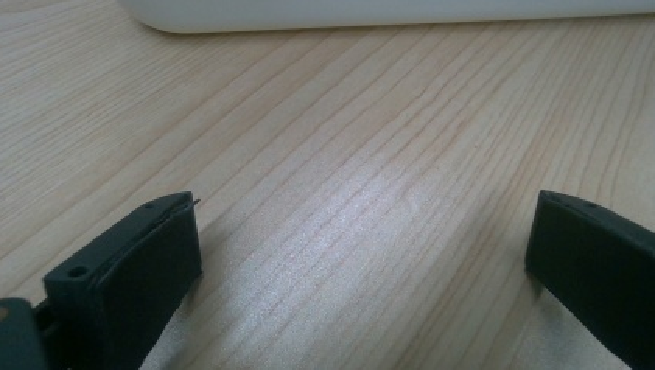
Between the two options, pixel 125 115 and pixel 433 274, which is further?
pixel 125 115

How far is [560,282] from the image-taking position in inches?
2.92

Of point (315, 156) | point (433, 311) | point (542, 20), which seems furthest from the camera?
point (542, 20)

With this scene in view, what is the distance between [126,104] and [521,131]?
14.3cm

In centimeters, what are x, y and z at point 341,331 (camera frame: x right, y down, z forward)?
(0.4, 3.9, 9.0)

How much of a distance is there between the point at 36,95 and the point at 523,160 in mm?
177

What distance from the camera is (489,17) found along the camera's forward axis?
0.469ft

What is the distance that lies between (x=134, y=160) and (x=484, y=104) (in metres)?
0.12

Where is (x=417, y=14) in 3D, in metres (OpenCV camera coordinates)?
(0.038, -0.072, 0.143)

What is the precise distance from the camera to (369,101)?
0.12 metres

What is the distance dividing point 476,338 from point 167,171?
10.5cm

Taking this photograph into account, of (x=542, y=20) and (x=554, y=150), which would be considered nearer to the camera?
(x=554, y=150)

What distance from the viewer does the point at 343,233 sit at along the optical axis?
10.2 cm

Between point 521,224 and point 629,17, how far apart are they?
4.62 inches

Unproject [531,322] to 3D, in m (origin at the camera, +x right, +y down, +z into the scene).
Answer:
(0.055, 0.037, 0.091)

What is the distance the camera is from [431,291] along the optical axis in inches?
3.72

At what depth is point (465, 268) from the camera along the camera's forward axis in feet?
0.32

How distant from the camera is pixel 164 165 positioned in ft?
0.37

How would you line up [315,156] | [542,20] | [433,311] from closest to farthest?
1. [433,311]
2. [315,156]
3. [542,20]

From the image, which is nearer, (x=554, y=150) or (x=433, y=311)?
(x=433, y=311)

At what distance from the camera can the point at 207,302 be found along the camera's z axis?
93mm

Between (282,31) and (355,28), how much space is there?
3.1cm

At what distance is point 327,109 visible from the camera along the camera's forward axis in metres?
0.12
